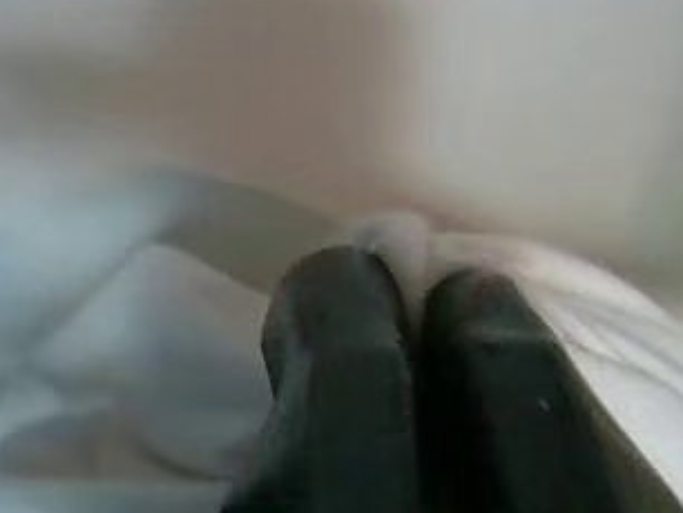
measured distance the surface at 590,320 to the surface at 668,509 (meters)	0.07
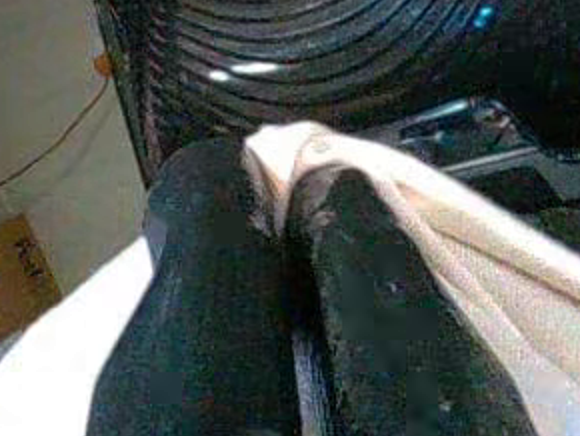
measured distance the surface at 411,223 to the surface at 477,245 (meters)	0.02
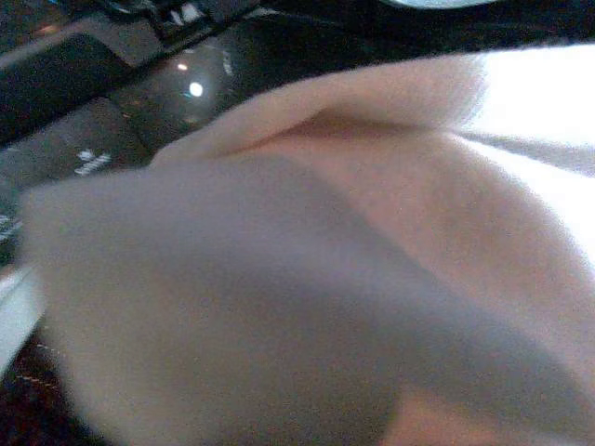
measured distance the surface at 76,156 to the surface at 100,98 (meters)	0.04
